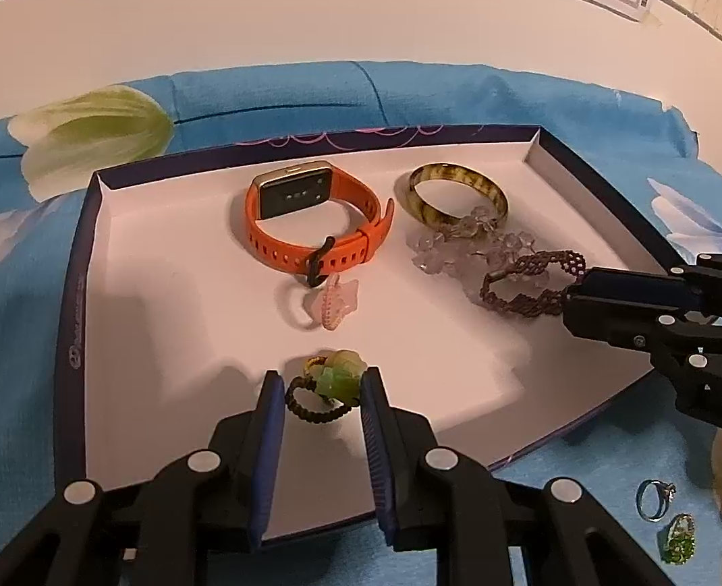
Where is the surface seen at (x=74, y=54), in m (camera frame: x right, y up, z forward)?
(-0.191, 0.162, 0.197)

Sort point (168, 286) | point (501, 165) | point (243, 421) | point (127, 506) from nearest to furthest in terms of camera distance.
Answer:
point (127, 506)
point (243, 421)
point (168, 286)
point (501, 165)

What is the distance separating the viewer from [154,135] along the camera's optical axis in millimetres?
245

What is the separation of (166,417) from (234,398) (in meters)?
0.026

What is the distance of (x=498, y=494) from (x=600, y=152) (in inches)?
14.06

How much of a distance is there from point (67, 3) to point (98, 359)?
23.6cm

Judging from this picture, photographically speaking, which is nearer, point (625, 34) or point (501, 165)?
point (501, 165)

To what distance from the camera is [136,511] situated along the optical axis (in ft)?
0.208

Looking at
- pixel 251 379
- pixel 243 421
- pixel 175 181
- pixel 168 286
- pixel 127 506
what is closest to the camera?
pixel 127 506

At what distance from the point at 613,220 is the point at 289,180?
20.3 cm

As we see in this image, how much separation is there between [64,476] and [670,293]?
0.228 meters

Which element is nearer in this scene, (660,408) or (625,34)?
(660,408)

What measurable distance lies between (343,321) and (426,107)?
20.9 cm

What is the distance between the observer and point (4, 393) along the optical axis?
0.388 feet

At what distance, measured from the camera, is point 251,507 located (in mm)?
70

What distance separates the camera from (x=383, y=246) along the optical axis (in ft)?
0.666

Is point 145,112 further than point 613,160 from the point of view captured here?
No

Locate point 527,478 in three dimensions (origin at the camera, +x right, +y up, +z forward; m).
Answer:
(0.063, -0.068, 0.134)

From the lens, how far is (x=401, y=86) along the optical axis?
285mm

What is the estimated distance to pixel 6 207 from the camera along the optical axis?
0.713ft

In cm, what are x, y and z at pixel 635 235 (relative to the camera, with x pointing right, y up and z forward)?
(17.3, 3.3, 21.6)

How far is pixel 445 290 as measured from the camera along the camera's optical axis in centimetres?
18.9

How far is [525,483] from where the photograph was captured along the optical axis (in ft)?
0.434
